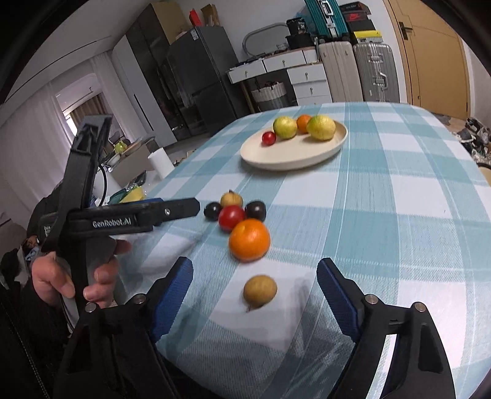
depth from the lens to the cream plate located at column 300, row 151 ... 12.1 inches.
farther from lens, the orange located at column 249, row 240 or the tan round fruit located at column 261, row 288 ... The orange.
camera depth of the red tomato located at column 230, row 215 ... 8.1 inches.
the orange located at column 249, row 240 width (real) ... 1.6 inches.
